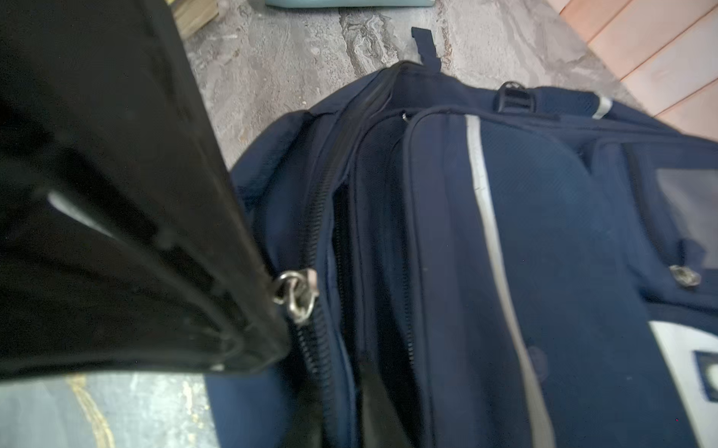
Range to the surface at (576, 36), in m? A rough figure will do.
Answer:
Somewhere near 0.38 m.
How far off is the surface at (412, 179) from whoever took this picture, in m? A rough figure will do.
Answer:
It's 0.13 m away.
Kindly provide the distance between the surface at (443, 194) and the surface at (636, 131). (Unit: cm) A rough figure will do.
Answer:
They're about 22 cm apart.
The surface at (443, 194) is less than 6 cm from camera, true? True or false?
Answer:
false
